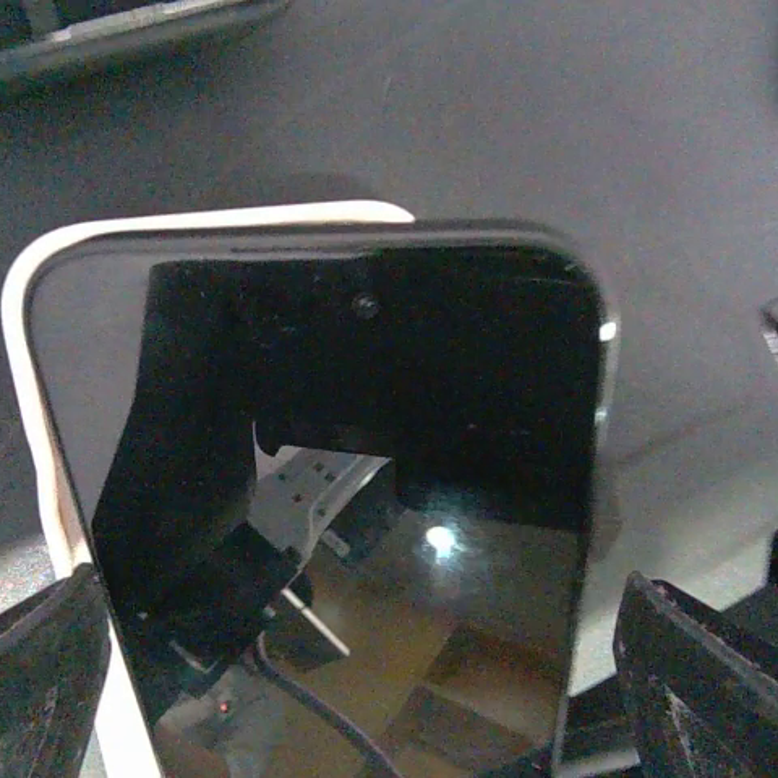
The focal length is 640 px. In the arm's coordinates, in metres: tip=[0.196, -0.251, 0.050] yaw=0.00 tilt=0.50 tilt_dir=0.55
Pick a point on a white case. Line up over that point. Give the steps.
White case: pixel (38, 422)
Where the gripper would land: (280, 519)
Offset right in the image ≈ -0.044 m
Offset up in the image ≈ 0.025 m
Image right, in the arm's axes = (cos(yaw), sin(yaw)) = (cos(0.00), sin(0.00)) = (1.000, 0.000)
Image up, in the arm's axes = (-sin(yaw), cos(yaw)) = (0.000, 1.000)
Move = offset right × image right + offset up × image up = -0.044 × (1.000, 0.000) + 0.025 × (0.000, 1.000) = (-0.044, 0.025) m
Goal = tip + move = (0.196, -0.251) + (-0.044, 0.025) = (0.152, -0.226) m
Distance to move = √((-0.044)² + 0.025²) = 0.051 m
Lined up to begin with (within 0.02 m)? 0.051 ≥ 0.02, so no
